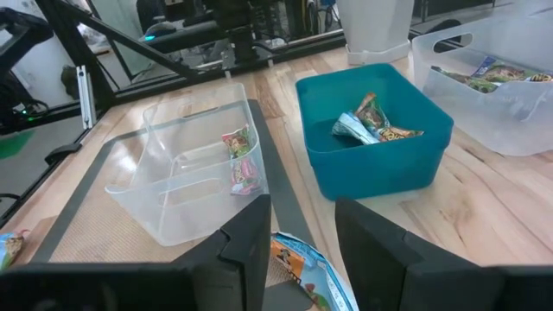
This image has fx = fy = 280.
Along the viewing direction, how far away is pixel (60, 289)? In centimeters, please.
3.7 centimeters
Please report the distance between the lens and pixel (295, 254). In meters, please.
0.211 meters
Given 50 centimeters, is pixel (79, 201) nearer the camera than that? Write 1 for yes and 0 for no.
1
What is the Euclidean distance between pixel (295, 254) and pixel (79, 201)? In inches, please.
12.9 inches
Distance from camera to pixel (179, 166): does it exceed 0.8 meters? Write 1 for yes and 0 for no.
0
